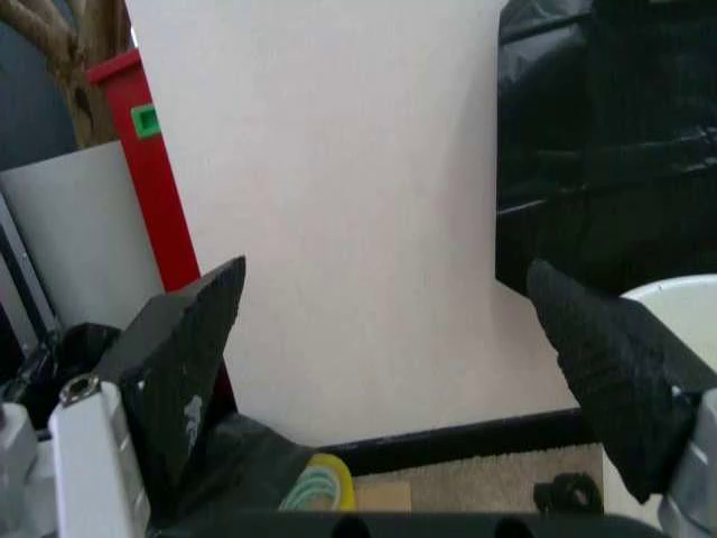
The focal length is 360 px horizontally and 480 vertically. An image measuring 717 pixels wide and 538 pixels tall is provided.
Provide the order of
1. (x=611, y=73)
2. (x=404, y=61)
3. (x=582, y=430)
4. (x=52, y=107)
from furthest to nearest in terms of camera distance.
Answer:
(x=52, y=107) → (x=582, y=430) → (x=404, y=61) → (x=611, y=73)

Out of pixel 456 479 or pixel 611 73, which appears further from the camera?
pixel 456 479

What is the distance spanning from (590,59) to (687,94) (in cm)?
9.9

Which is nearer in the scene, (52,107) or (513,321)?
(513,321)

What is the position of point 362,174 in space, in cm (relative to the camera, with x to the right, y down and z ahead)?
(0.4, -10.0, 50.5)

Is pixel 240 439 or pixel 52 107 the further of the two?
pixel 52 107

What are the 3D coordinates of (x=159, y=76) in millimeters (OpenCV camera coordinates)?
(-273, -198, 491)

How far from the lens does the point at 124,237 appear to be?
759mm

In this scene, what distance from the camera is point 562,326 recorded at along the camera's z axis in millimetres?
106

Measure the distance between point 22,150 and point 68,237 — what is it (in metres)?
0.297

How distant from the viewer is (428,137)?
486 millimetres

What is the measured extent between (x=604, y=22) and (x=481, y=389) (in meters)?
0.397

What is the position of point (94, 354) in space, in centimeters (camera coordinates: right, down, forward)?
(-48.5, 11.5, 65.8)

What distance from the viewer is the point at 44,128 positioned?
850mm

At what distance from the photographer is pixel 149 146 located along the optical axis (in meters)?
0.654

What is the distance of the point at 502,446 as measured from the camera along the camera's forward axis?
59.9cm

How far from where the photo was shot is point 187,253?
0.682 metres

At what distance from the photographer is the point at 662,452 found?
78mm

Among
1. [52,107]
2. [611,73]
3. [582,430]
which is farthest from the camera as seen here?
[52,107]

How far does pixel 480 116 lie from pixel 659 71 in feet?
0.591

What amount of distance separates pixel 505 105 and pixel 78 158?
2.546 ft

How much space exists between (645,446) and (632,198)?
0.407 metres

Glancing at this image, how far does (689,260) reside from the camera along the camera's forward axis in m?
0.414
